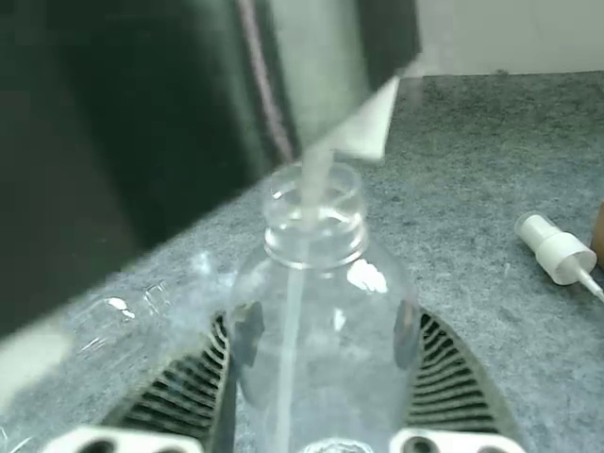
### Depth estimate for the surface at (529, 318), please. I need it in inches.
8.4

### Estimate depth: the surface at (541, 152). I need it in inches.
12.0

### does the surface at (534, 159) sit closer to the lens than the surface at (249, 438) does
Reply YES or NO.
NO.

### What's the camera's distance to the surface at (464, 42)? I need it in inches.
15.5

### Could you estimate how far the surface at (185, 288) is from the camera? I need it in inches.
10.9

